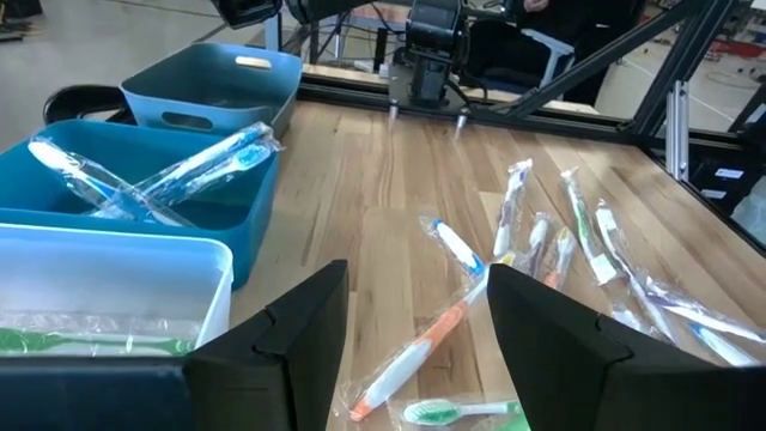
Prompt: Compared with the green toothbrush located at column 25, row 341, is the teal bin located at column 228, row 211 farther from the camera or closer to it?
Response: Farther.

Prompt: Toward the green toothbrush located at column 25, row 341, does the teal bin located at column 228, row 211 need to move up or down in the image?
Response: Down.

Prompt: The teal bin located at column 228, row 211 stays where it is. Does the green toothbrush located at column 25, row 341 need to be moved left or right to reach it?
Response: Right.

